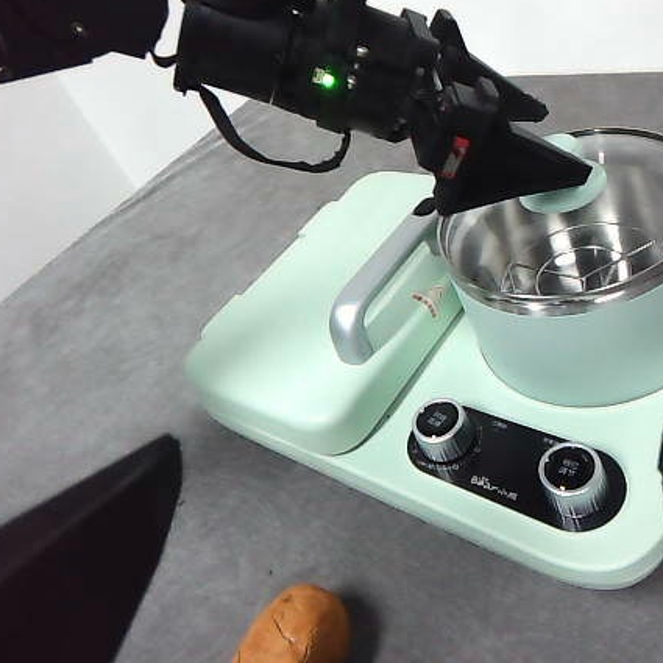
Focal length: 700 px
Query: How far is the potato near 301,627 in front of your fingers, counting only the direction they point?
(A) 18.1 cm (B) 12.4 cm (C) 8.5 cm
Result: (A)
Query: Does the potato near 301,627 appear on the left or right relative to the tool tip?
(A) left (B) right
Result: (A)
